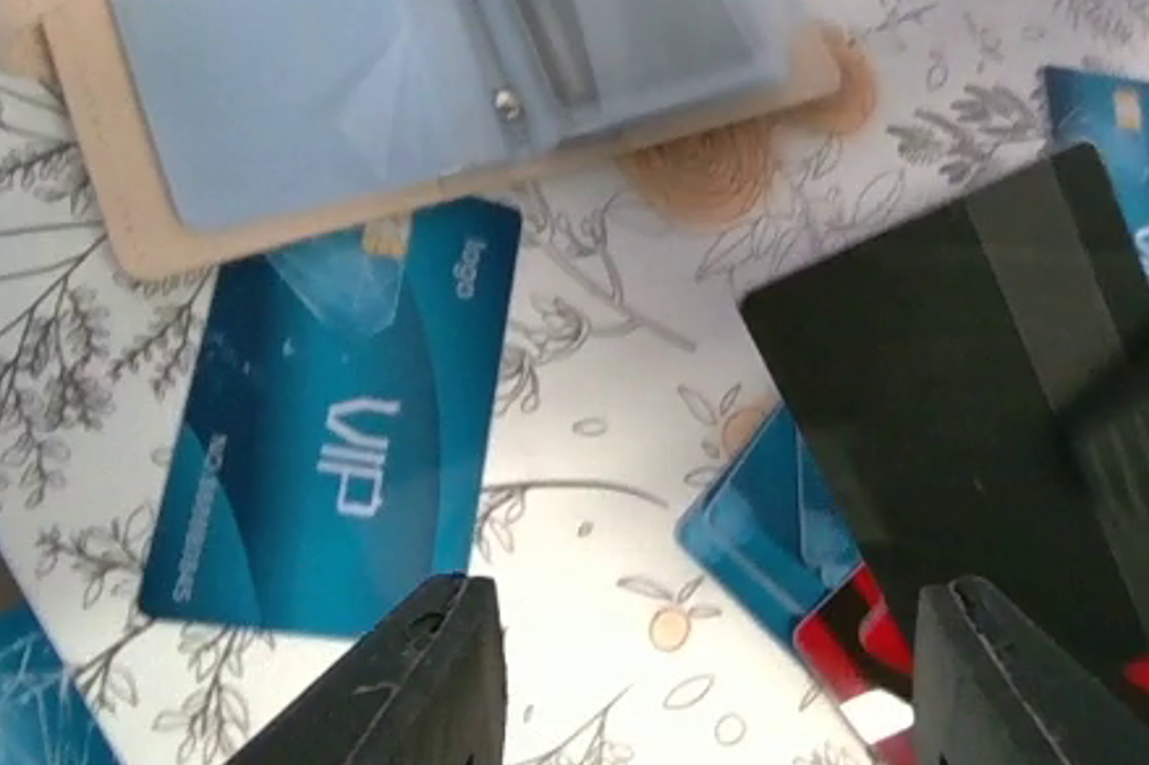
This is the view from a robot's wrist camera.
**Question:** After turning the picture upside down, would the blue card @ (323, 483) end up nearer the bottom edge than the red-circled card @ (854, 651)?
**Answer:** yes

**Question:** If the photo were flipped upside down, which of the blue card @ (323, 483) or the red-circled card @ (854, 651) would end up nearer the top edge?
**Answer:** the red-circled card

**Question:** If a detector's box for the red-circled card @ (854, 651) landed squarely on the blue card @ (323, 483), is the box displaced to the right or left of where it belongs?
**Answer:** left

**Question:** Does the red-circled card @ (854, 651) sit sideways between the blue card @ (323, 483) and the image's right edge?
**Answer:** yes

